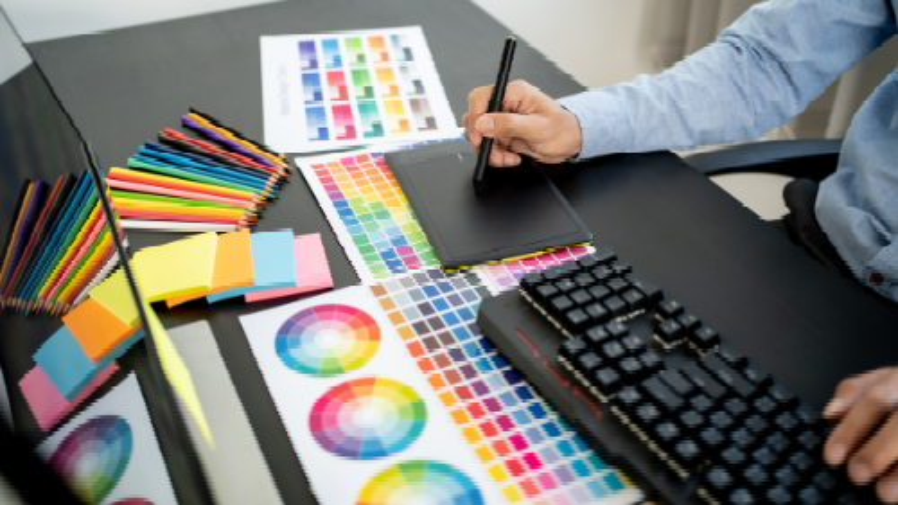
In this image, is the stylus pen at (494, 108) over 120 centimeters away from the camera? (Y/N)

N

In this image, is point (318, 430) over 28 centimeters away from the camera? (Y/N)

Y

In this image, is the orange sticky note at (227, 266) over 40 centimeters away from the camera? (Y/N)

Y

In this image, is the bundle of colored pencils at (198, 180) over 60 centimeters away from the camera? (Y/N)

Y

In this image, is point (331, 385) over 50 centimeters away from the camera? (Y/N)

Y

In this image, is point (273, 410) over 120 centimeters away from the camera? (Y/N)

N

